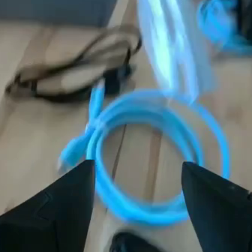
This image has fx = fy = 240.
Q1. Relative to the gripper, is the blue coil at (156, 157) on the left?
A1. No.

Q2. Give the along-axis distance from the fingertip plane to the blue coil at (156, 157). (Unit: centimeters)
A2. 15 cm or so.

